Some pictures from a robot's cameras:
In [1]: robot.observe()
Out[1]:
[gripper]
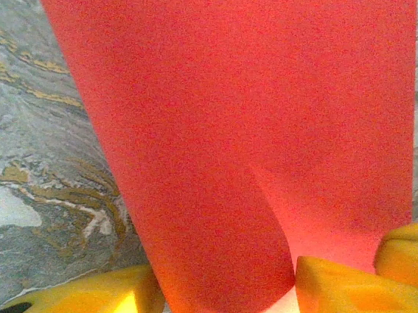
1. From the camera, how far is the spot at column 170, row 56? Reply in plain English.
By my estimate, the spot at column 170, row 56 is 0.066 m from the camera.
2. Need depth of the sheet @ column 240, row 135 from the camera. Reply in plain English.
The camera sees the sheet @ column 240, row 135 at a depth of 0.075 m.
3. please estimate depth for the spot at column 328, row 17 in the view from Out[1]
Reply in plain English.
The estimated depth of the spot at column 328, row 17 in the view from Out[1] from the camera is 0.074 m.
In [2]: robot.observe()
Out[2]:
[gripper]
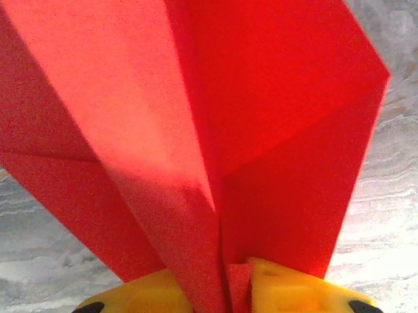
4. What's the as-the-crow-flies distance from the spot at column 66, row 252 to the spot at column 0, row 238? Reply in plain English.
The spot at column 66, row 252 and the spot at column 0, row 238 are 0.019 m apart.
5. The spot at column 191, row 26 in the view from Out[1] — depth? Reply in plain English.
The spot at column 191, row 26 in the view from Out[1] sits 0.066 m from the camera.
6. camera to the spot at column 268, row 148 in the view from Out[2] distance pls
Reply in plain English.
The spot at column 268, row 148 in the view from Out[2] has a depth from the camera of 0.089 m.
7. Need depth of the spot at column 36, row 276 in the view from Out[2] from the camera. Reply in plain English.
The spot at column 36, row 276 in the view from Out[2] lies at roughly 0.091 m from the camera.
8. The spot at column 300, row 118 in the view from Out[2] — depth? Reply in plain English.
The image puts the spot at column 300, row 118 in the view from Out[2] at a depth of 0.087 m.
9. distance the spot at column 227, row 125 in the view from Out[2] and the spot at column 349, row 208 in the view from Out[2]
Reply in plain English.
The actual distance between the spot at column 227, row 125 in the view from Out[2] and the spot at column 349, row 208 in the view from Out[2] is close to 0.052 m.
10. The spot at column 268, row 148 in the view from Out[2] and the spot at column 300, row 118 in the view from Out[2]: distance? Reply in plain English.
A straight line from the spot at column 268, row 148 in the view from Out[2] to the spot at column 300, row 118 in the view from Out[2] would be 0.013 m long.
